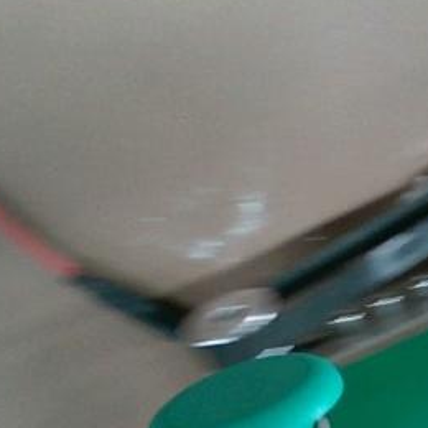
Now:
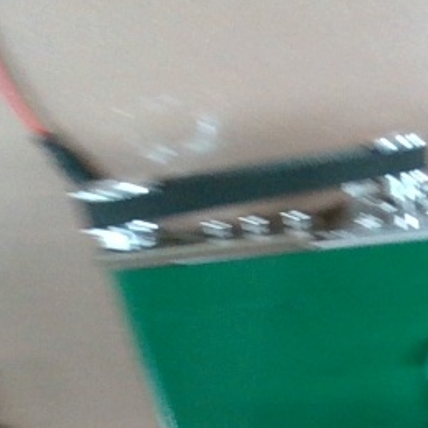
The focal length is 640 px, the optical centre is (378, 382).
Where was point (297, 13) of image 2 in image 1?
[325, 62]
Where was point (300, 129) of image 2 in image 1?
[348, 178]
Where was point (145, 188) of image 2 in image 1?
[270, 308]
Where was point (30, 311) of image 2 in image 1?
out of view
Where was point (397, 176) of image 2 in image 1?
out of view
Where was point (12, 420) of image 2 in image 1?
out of view
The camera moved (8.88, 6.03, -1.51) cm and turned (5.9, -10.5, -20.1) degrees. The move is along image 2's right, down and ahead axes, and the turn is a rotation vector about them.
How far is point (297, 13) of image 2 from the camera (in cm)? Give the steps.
Match in image 1: (325, 62)
Lens distortion: small
Without the rotation = (325, 62) rotated by (-5.9, 10.5, 20.1) degrees = (539, 156)
Disparity in x = 539 − 297 = 242 px
Pixels from centre = 539 − 378 = 161 px
Depth = (focal length × move right − pixels from centre × move ahead) ÷ disparity = (640 × 8.88 − 161 × (-1.51)) ÷ 242 = (5683.2 − (-243.11)) ÷ 242 = 5926.31 ÷ 242 = 24.5 cm
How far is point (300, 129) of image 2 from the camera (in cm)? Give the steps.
Match in image 1: (348, 178)
Lens distortion: small
Without the rotation = (348, 178) rotated by (-5.9, 10.5, 20.1) degrees = (523, 267)
Disparity in x = 523 − 300 = 223 px
Pixels from centre = 523 − 378 = 145 px
Depth = (focal length × move right − pixels from centre × move ahead) ÷ disparity = (640 × 8.88 − 145 × (-1.51)) ÷ 223 = (5683.2 − (-218.95)) ÷ 223 = 5902.15 ÷ 223 = 26.5 cm
